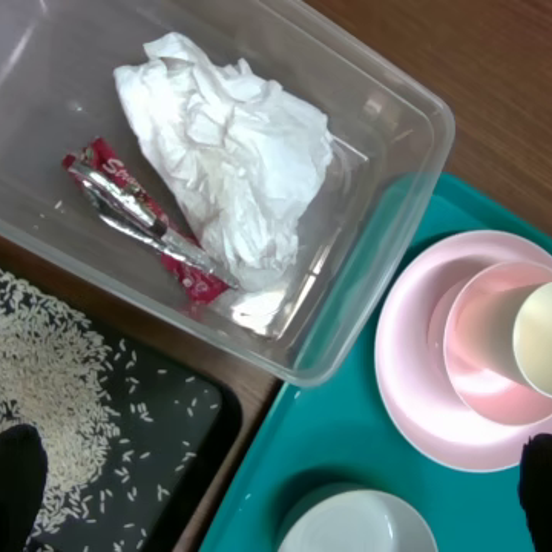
Is the red wrapper found on the right side of the jaws from the camera's view? Return a boolean. false
How far does the pale-pink plate at 469,443 sit to either side of the jaws? Report lengths in meters. Number only. Count left as positive. -0.146
The cup at 537,335: left or right of the hand? right
In the direction the gripper is pointing, how far off is the cup at 537,335? Report lengths in meters. Number only. 0.206
